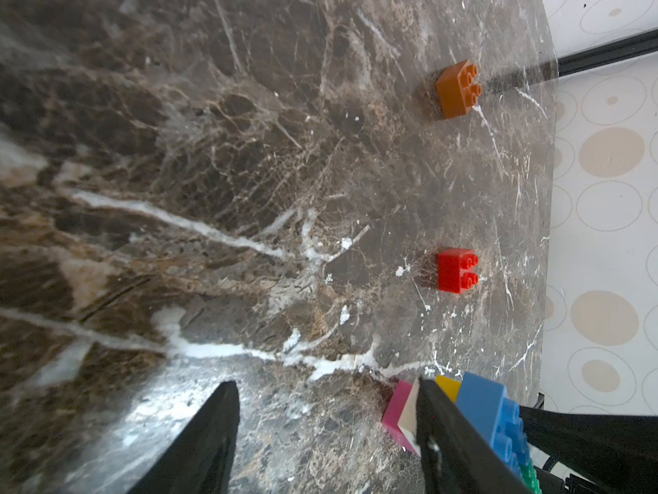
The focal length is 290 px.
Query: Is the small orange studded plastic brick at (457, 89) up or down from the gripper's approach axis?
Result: Move up.
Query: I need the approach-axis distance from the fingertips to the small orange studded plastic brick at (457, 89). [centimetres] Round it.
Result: Roughly 20 centimetres ahead of the tips.
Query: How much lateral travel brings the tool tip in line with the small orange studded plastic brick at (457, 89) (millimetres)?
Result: My estimate is 107 millimetres to the right.
